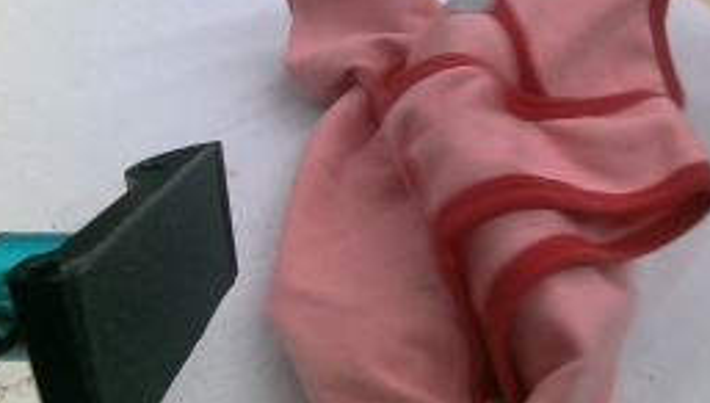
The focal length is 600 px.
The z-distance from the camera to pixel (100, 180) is 24 cm.
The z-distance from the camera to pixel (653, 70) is 22 cm.
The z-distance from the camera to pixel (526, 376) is 17 cm.
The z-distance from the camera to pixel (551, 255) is 17 cm.
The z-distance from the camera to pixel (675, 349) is 22 cm.
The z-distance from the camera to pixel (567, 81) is 22 cm.
